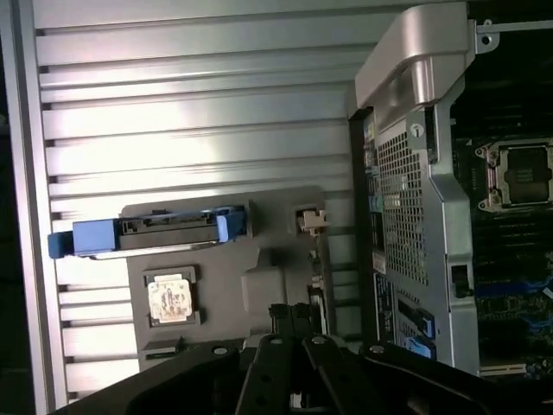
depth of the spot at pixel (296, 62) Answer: 14 inches
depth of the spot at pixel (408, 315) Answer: 11 inches
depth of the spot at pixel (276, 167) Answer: 15 inches
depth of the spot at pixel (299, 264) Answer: 14 inches
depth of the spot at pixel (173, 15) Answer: 14 inches
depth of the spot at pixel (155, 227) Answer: 8 inches
